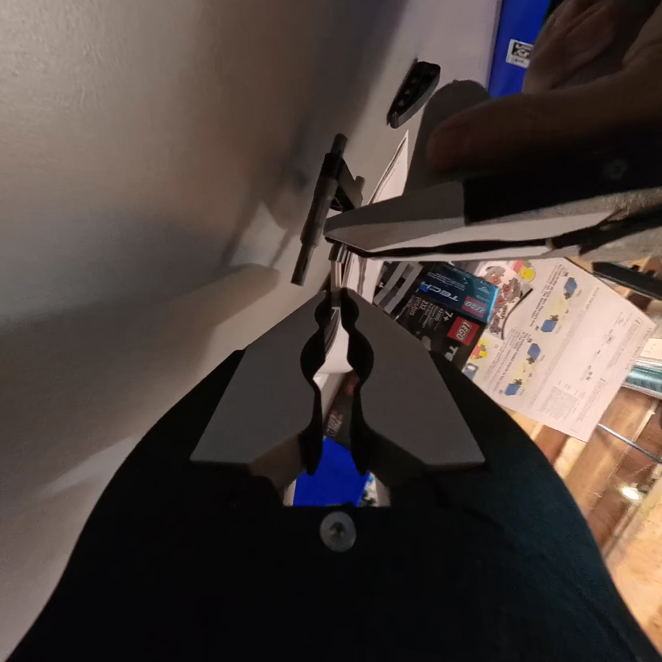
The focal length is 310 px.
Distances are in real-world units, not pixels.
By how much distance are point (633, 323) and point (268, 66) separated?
31.33 inches

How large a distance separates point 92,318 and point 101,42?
0.191 feet

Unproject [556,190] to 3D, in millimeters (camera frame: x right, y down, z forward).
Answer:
(63, -39, 82)

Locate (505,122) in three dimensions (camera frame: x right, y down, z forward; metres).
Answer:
(0.053, -0.064, 0.090)

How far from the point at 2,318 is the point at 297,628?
7.7 centimetres

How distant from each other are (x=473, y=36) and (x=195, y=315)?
32.1cm

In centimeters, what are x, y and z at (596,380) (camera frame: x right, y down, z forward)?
(53.1, 9.7, 60.7)

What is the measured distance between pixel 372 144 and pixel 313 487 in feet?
1.562

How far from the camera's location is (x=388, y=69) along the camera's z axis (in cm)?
14.8

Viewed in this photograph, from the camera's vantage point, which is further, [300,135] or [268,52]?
[300,135]

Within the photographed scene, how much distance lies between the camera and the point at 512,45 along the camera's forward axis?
1.029 ft

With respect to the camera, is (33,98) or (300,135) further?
(300,135)

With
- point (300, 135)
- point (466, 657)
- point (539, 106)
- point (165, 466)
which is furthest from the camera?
point (300, 135)

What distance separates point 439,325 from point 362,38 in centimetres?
33.9

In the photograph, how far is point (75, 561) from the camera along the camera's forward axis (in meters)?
0.052

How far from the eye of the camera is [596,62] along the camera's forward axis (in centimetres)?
9.5

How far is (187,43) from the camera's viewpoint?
6.6cm

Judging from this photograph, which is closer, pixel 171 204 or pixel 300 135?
pixel 171 204

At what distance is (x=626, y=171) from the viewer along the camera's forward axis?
0.074 m

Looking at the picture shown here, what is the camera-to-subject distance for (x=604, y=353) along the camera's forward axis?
1.943ft

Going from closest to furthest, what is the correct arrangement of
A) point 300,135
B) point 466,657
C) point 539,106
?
point 466,657 < point 539,106 < point 300,135

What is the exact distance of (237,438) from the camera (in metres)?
0.070

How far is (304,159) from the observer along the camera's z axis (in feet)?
0.404
